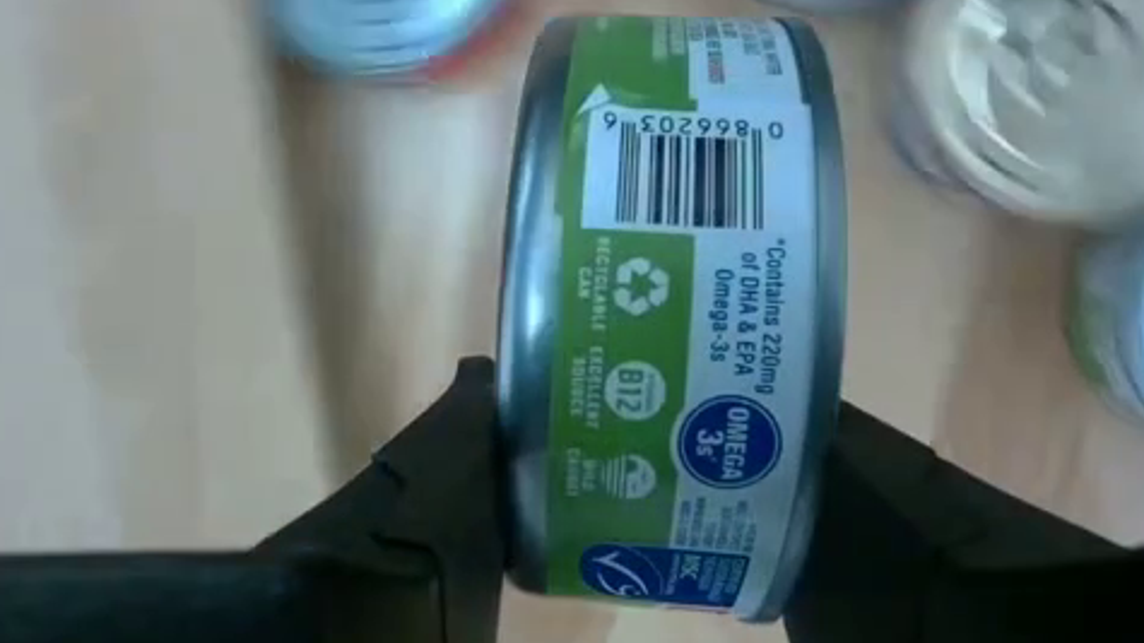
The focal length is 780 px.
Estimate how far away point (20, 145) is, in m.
0.23
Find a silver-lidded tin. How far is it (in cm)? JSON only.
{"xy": [670, 357], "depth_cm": 7.4}
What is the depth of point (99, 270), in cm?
23.5
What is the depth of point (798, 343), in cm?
7.4
